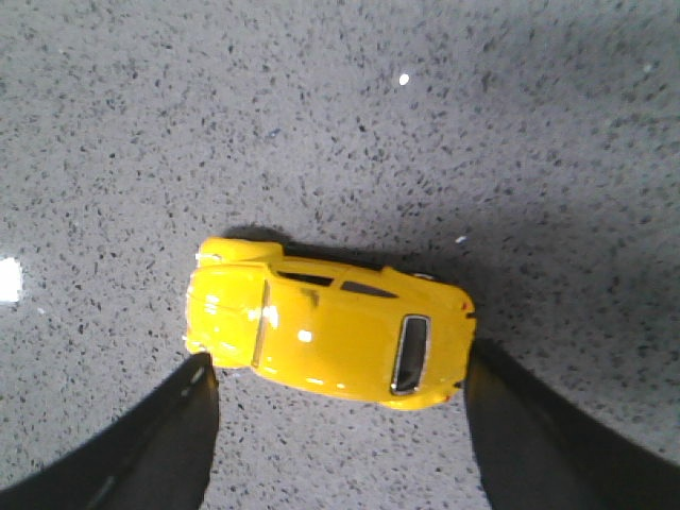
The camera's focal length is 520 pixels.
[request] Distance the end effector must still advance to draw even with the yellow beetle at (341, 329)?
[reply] 47 mm from the fingertips.
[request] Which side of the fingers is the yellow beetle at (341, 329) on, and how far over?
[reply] Around 2 mm left.
